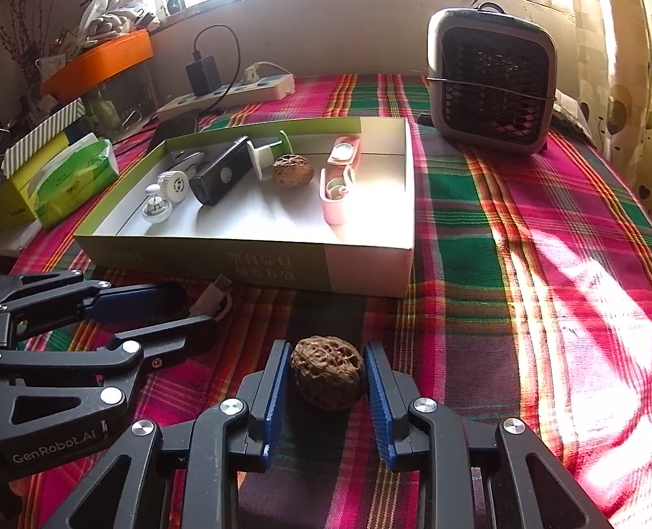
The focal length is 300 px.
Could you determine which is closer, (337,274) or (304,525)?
(304,525)

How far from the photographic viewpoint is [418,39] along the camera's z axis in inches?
16.13

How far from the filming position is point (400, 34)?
1.348ft

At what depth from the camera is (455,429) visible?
6.5cm

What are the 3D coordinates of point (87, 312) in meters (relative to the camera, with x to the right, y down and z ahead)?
(-0.118, 0.023, 0.112)

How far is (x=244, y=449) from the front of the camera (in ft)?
0.211

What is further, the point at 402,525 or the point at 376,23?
the point at 376,23

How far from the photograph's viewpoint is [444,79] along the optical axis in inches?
8.00

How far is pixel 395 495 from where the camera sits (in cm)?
8.5

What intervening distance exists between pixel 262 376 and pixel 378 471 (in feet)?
0.194

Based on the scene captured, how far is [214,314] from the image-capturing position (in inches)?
5.78

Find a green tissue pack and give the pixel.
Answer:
(69,181)

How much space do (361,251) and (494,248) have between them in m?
0.091

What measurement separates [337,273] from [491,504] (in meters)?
0.112

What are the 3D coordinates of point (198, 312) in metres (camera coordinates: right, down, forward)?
(-0.066, 0.024, 0.143)

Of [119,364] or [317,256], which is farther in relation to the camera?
[317,256]

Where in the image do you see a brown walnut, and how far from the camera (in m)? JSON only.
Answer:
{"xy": [326, 378], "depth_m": 0.099}

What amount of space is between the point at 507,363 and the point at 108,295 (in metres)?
0.195

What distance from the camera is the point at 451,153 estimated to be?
0.233 metres
